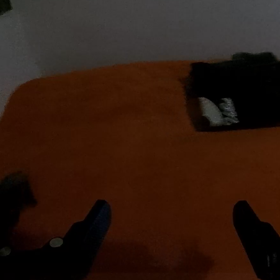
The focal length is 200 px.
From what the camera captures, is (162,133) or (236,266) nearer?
(236,266)

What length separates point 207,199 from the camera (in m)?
0.367

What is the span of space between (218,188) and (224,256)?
0.145 m

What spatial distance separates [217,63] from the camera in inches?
22.70

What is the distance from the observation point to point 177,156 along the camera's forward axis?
45.2 cm

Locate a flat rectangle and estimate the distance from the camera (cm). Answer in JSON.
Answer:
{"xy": [263, 96], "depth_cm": 47.2}

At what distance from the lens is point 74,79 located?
2.463 feet

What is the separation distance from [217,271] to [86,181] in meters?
0.342

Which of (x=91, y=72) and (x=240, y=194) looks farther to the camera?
(x=91, y=72)

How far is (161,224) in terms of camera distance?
1.161ft

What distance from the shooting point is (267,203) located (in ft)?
1.076

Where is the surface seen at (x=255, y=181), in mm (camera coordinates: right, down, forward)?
(247, 90, 366)

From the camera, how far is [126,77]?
691mm

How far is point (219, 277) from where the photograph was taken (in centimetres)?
26.1

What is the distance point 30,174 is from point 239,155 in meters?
0.558

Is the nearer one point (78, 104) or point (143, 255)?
point (143, 255)

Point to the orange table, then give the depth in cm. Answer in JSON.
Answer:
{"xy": [142, 156], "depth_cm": 47.1}

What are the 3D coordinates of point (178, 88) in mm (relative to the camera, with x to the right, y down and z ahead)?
(121, -168, 614)

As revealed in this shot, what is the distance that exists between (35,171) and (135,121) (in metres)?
0.323
